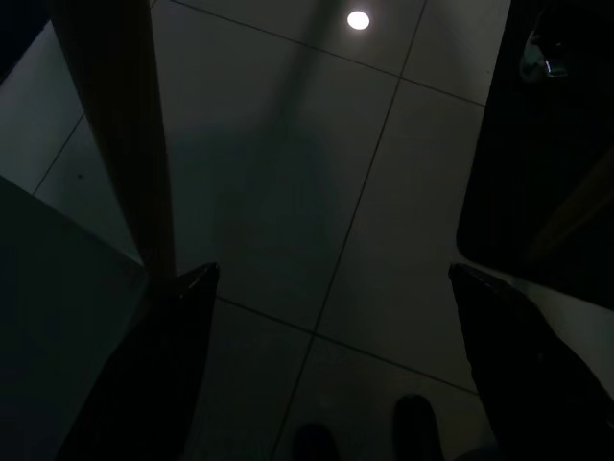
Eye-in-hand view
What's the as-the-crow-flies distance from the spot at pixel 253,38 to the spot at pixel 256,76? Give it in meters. 0.098
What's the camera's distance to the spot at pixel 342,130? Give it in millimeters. 838
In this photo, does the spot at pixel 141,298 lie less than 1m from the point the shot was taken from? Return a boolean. True
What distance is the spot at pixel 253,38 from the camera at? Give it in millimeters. 883
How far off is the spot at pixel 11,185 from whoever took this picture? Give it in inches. 11.8
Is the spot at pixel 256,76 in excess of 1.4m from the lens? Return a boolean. False
